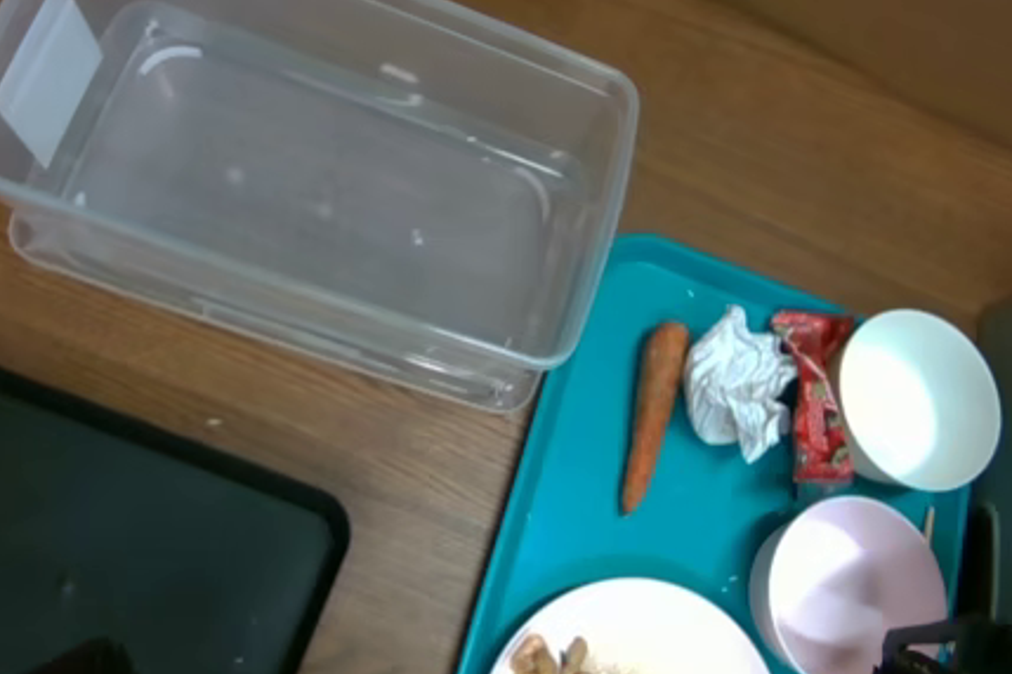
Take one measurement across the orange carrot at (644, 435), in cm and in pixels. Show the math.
True size ≈ 12.3 cm
Edges: (626, 514), (671, 324)
Apparent size = √((671 - 626)² + (514 - 324)²) = 195 px
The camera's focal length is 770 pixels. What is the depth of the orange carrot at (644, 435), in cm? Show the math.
Distance from the camera = focal length · true size / apparent size = 770 · 12.3 / 195 = 48.6 cm
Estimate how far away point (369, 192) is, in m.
0.490
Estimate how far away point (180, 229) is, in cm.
46.0
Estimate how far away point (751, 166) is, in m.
0.563
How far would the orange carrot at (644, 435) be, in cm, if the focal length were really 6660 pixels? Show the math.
Distance from the camera = focal length · true size / apparent size = 6660 · 12.3 / 195 = 420.1 cm
